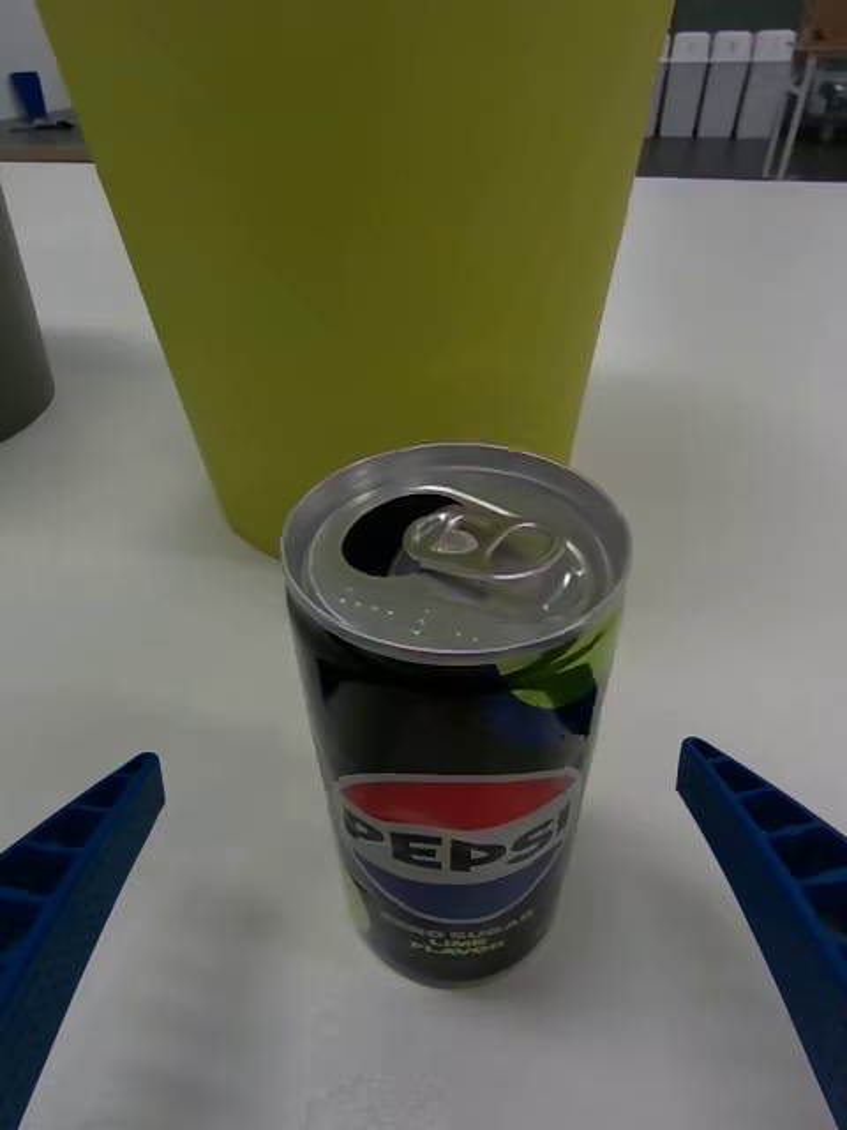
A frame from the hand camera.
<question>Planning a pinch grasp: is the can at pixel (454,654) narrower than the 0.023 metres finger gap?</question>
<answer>no</answer>
